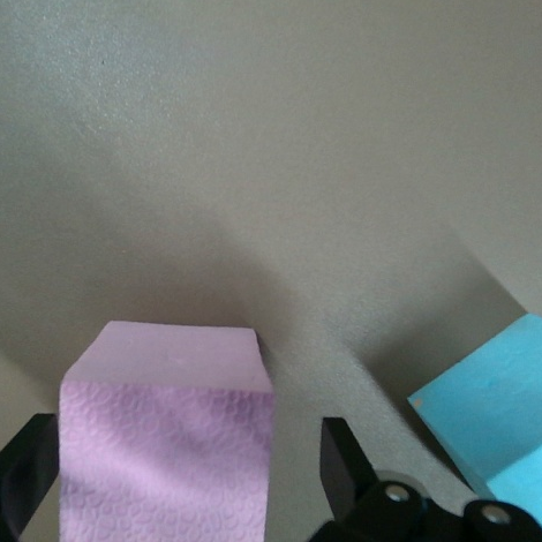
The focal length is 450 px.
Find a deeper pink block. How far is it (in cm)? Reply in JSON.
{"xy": [166, 404], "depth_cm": 11.9}
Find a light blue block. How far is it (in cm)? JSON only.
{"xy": [503, 409], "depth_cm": 15.1}
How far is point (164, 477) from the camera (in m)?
0.122
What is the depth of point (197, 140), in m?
0.174
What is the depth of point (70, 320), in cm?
18.4
